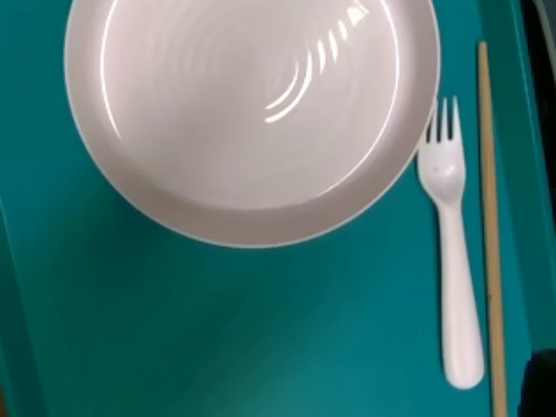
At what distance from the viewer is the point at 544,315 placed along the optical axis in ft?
1.050

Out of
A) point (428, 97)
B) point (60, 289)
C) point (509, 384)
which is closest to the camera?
point (428, 97)

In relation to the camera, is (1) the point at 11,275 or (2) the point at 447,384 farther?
(2) the point at 447,384

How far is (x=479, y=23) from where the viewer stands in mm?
301

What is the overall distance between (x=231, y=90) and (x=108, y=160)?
7.2 centimetres

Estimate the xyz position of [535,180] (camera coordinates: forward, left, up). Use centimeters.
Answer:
(30.4, -13.5, 1.5)

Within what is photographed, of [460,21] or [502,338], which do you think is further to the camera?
[502,338]

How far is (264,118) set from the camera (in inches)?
11.73

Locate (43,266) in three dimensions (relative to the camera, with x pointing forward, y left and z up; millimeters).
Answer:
(308, 128, -31)

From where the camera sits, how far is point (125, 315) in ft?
1.032

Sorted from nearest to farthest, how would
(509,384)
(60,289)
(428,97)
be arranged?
1. (428,97)
2. (60,289)
3. (509,384)

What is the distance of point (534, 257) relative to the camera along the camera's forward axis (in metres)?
0.316

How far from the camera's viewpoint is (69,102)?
10.73 inches

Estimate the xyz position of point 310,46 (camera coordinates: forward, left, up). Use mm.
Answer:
(294, -17, 84)

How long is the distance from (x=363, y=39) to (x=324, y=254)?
11.6cm

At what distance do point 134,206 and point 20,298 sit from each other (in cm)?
8.9

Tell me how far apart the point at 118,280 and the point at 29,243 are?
0.052 meters

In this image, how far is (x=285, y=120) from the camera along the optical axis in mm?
299

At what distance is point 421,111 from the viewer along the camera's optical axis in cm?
28.9

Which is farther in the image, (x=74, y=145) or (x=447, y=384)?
(x=447, y=384)

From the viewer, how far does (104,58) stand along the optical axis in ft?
0.929

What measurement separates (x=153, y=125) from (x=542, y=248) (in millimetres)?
215

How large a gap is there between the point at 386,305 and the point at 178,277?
115 millimetres
